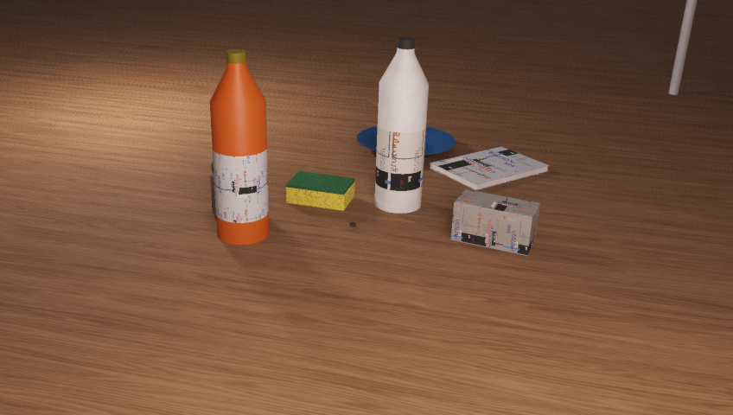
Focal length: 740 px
(1) Tell me the distance from the viewpoint to pixel x=314, y=162. In centimetres, please. Round it.
Solution: 160 centimeters
(2) Give me the range from the camera to the sponge at x=320, y=190. In centimetres, please. Round it.
Solution: 136 centimeters
(3) Check if the box at x=495, y=221 is closer to camera than the book at x=488, y=168.
Solution: Yep
(4) Could you estimate how far pixel x=425, y=35 is from the camera, in centimetres? Round it.
Solution: 298 centimeters
(5) What distance separates the bottle at x=401, y=132 from the camera, in centimetres? Round it.
Solution: 131 centimeters
(6) Compared with pixel x=204, y=230, is pixel x=289, y=79 closer to the camera?
Solution: Nope
